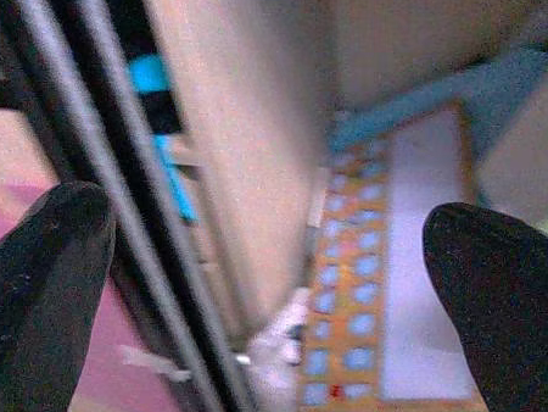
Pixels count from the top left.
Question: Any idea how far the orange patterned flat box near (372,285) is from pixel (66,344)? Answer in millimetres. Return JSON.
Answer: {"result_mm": 523}

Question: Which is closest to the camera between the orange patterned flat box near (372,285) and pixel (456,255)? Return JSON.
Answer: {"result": "pixel (456,255)"}

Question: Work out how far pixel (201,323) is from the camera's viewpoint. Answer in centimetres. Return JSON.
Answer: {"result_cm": 46.0}

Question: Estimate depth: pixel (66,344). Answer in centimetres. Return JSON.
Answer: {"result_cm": 7.5}

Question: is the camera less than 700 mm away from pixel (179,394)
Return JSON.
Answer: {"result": true}

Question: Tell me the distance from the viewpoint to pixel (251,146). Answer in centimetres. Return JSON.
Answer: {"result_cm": 51.7}

